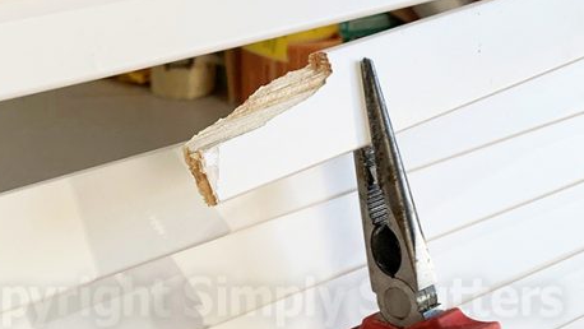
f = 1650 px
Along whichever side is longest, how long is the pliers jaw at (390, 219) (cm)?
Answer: ~8.4 cm
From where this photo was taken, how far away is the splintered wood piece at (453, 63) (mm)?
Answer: ~553 mm
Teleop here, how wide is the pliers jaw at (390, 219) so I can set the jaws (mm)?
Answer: ~17 mm
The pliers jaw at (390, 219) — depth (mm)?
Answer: ~516 mm
